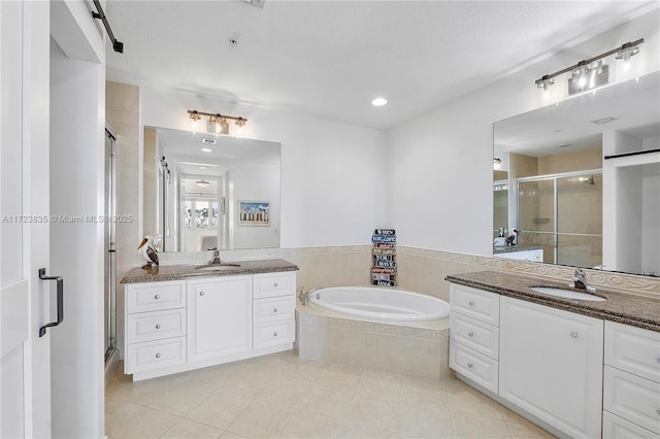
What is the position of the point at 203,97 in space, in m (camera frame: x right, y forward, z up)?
(-1.29, 3.07, 1.25)

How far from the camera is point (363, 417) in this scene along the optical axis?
79.0 inches

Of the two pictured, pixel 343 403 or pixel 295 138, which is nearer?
pixel 343 403

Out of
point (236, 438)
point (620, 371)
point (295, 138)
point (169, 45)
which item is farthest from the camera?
point (295, 138)

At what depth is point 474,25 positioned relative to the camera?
1.90 meters

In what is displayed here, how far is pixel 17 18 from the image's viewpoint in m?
0.87

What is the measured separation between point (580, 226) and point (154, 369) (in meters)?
3.42

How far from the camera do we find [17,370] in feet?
2.91

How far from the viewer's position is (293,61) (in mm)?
2361

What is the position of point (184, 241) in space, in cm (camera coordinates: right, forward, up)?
(-146, 300, -22)

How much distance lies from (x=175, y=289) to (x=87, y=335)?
0.92 meters

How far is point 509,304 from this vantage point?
2.03 metres

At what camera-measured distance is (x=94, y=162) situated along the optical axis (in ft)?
5.08

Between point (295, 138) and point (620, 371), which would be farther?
point (295, 138)

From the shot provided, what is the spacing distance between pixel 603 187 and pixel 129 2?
3.20 m

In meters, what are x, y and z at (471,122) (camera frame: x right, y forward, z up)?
(1.38, 2.91, 0.95)

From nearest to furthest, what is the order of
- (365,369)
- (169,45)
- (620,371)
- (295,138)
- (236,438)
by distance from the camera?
(620,371) < (236,438) < (169,45) < (365,369) < (295,138)

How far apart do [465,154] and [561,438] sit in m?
2.30

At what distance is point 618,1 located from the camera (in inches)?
66.2

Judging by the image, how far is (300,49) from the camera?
2.20 metres

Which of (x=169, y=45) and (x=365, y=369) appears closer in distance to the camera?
(x=169, y=45)

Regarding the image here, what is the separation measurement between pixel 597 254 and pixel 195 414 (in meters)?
2.94

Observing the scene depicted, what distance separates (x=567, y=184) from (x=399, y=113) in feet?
6.16
